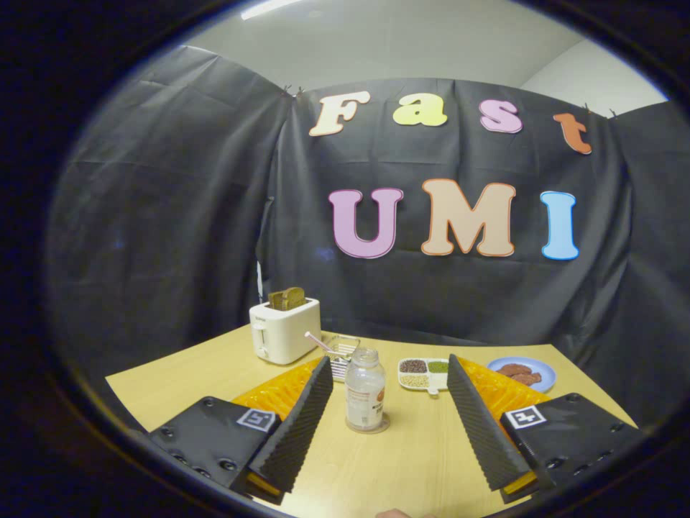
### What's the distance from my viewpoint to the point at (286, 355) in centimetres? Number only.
55.4

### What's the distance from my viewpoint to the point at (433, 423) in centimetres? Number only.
30.6

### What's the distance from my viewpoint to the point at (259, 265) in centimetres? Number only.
109.9

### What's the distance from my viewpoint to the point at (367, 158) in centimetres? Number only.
89.0

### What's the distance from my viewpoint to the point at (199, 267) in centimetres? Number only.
80.8

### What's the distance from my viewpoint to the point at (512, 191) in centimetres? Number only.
65.0

